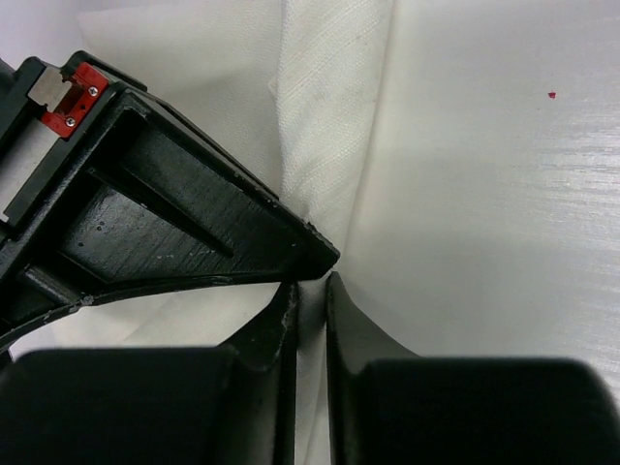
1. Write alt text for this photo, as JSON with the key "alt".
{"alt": "Black gripper jaws around a fold of white cloth, beside a pale surface"}
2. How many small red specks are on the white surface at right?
There is one small red speck.
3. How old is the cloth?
Can't tell from the photo.
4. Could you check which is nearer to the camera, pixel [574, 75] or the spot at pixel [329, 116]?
Pixel [574, 75]
